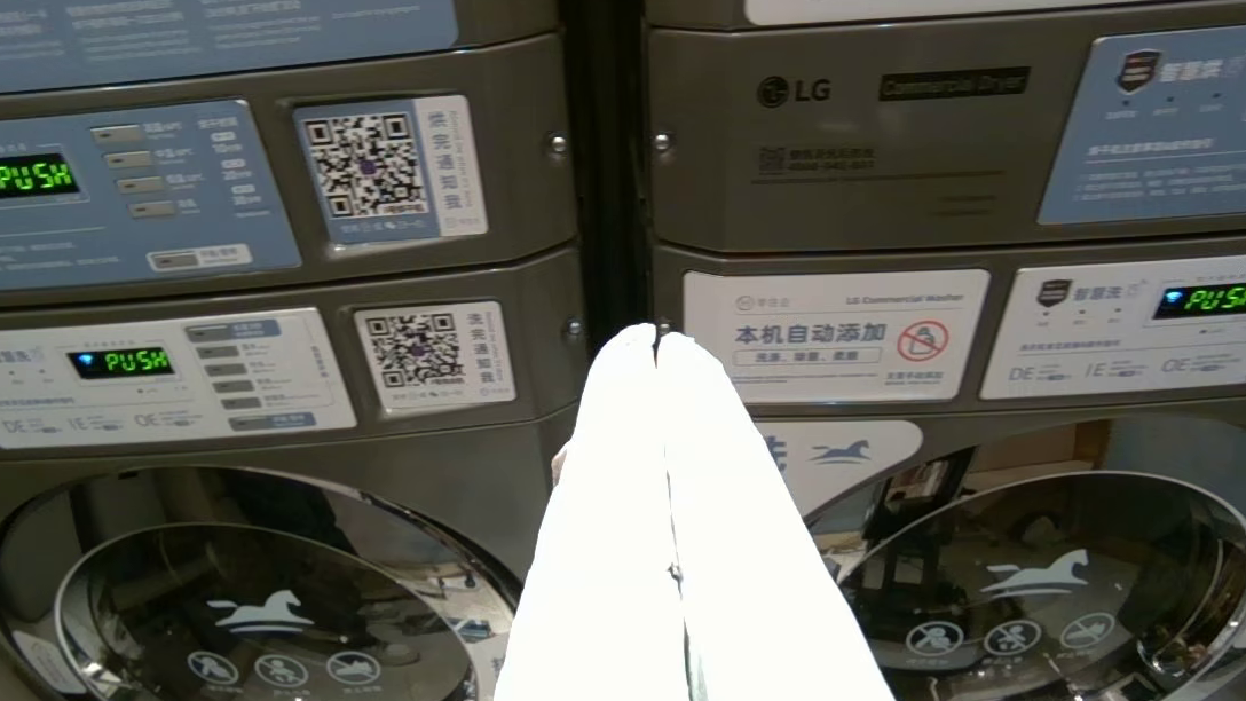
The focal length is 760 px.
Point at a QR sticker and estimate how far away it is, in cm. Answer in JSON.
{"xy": [422, 351], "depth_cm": 54.5}
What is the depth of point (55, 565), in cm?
72.3
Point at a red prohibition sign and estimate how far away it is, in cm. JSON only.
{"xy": [923, 340], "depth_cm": 52.1}
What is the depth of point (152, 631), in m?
0.786
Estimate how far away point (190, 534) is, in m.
0.683
